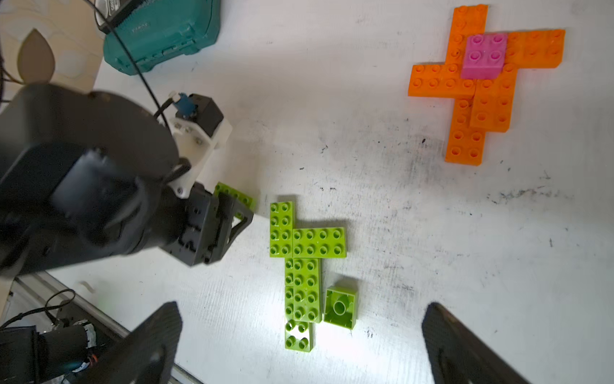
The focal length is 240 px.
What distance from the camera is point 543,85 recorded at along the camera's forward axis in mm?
248

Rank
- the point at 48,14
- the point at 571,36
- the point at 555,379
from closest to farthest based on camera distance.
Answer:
the point at 555,379 → the point at 571,36 → the point at 48,14

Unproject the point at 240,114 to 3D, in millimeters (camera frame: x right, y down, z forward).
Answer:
(-107, -116, 380)

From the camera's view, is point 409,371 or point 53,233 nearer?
point 53,233

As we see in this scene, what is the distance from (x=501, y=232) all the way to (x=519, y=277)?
0.128 feet

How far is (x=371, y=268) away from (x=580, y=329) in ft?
0.566

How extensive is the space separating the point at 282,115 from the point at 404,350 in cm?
30.5

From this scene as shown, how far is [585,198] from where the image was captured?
0.225 meters

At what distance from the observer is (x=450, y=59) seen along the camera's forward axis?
0.264 m

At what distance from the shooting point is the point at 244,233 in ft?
1.131

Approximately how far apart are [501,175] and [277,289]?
0.907ft

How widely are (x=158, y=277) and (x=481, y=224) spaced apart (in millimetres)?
447

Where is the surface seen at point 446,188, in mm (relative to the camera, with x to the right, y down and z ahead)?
(150, -5, 265)

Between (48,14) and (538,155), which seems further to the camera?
(48,14)

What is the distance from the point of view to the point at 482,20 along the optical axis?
0.846ft

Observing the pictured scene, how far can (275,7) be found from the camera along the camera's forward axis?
38.9 centimetres

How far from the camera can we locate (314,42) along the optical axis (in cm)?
35.1

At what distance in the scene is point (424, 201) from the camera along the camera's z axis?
0.886 feet

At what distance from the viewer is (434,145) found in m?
0.275

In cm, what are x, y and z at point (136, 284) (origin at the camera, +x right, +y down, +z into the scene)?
(-28.6, 14.3, 40.4)

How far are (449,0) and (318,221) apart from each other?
29.9 centimetres

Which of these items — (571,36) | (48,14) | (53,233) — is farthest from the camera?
(48,14)

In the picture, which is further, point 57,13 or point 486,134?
point 57,13
